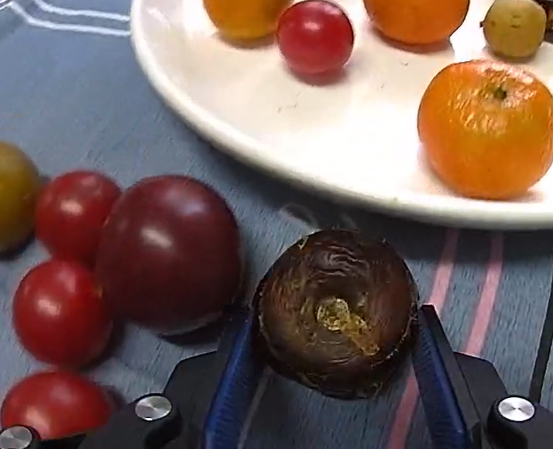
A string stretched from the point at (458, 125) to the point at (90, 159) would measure 12.9 centimeters.
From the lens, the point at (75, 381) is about 10.8 centimeters away.
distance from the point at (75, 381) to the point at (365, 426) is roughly 7.4 centimeters
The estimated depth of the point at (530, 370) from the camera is 11.2 centimeters.
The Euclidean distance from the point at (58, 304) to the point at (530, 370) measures 12.6 centimeters.
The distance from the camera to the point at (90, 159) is 16.9 centimeters.
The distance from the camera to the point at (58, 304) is 11.4 centimeters.
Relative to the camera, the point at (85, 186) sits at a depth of 13.3 centimeters.
